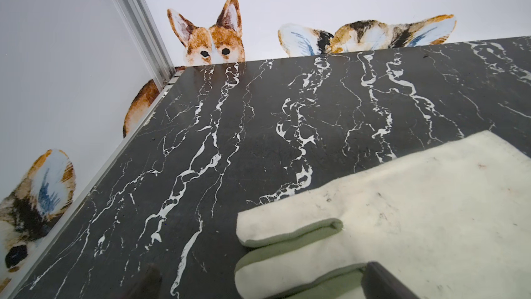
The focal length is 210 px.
**Question:** The white gardening glove at (x=459, y=213), left or right of the fingertips, and how much? Report lengths in centimeters.
**Answer:** 14.8 right

**Question:** What's the approach-axis offset to the white gardening glove at (x=459, y=213) from the fingertips? Report lengths in centimeters. Digits only.
**Answer:** 6.0

